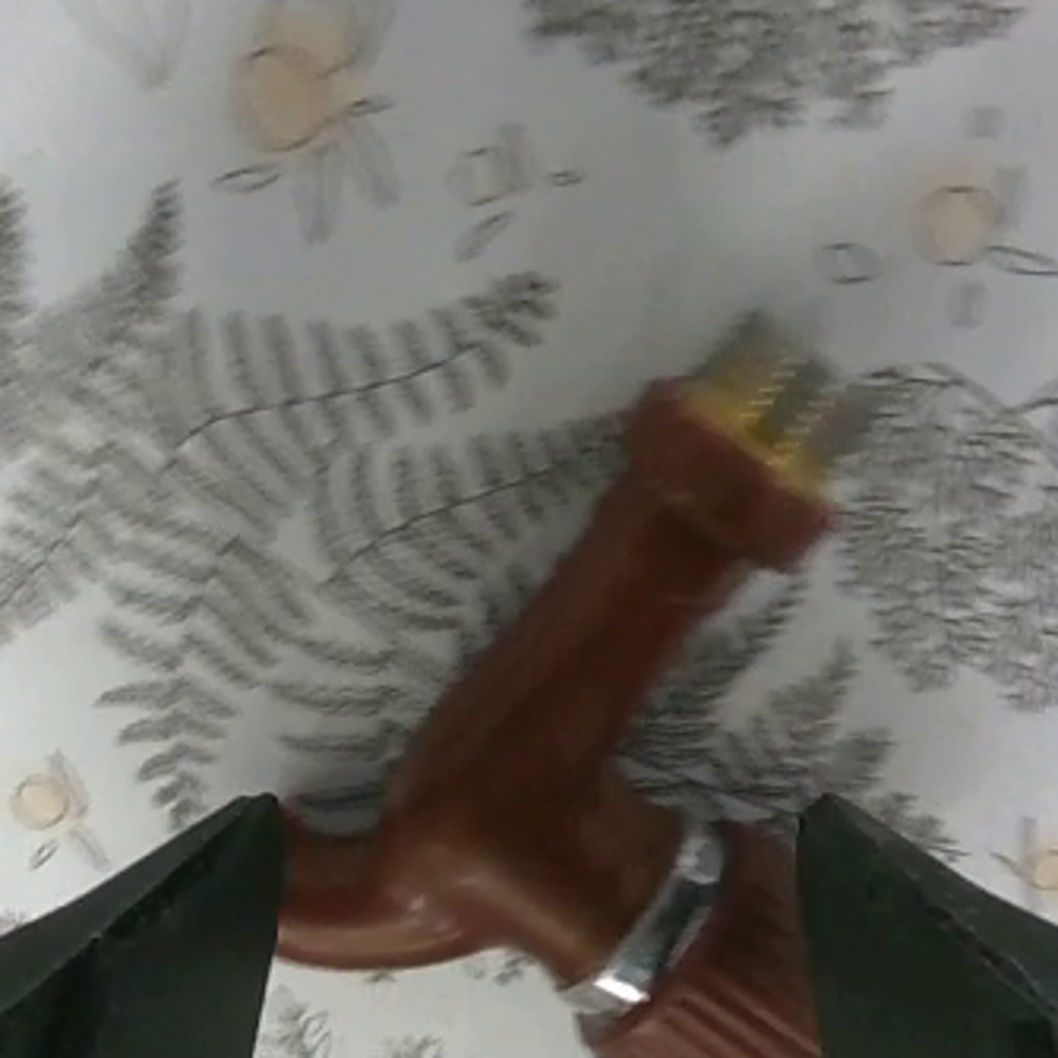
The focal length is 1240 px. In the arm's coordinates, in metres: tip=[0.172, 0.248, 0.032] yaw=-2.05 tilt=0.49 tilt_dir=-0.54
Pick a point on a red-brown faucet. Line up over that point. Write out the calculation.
Red-brown faucet: at (513, 841)
Where the gripper would land: (536, 821)
Offset right in the image ≈ -0.002 m
Offset up in the image ≈ -0.002 m
Image right, in the arm's axes = (cos(yaw), sin(yaw)) = (cos(-2.05), sin(-2.05)) = (-0.461, -0.887)
Image up, in the arm's axes = (-sin(yaw), cos(yaw)) = (0.887, -0.461)
Move = offset right × image right + offset up × image up = -0.002 × (-0.461, -0.887) + (-0.002) × (0.887, -0.461) = (-0.001, 0.003) m
Target = tip + move = (0.172, 0.248) + (-0.001, 0.003) = (0.171, 0.251) m
Distance to move = √((-0.001)² + 0.003²) = 0.003 m
Lined up before moving (within 0.02 m)? 0.003 < 0.02, so yes
